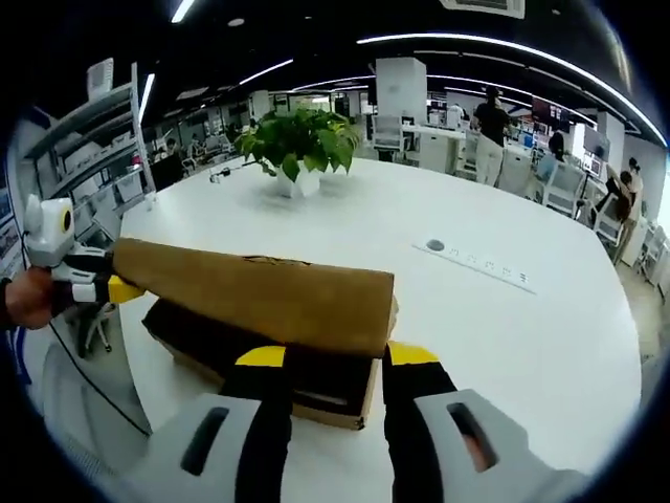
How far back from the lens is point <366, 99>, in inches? 190.7
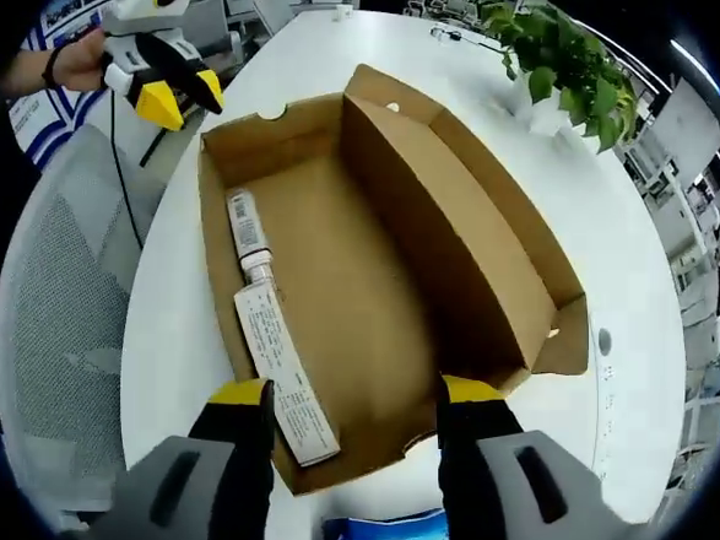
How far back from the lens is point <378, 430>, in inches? 6.1
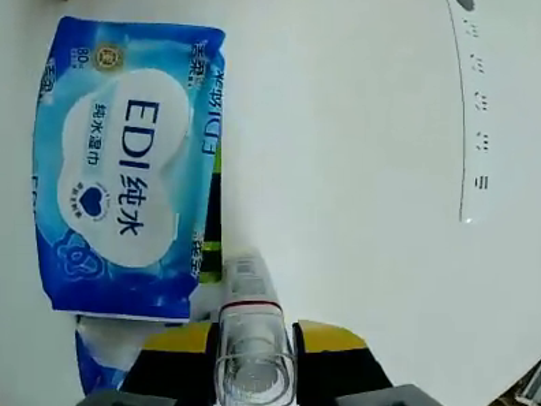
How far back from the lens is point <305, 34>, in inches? 7.3
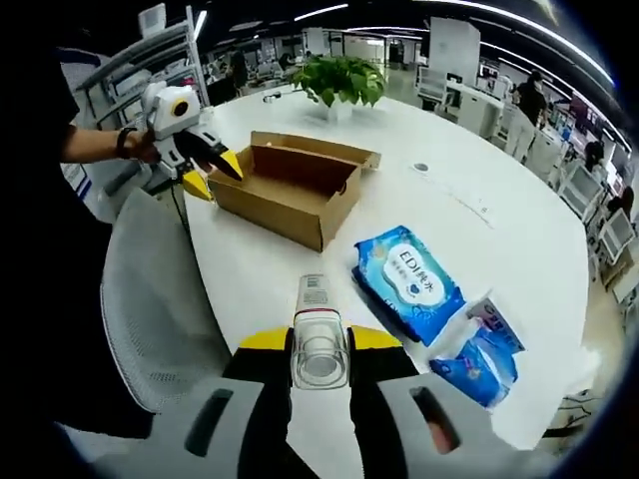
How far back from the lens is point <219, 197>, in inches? 16.7
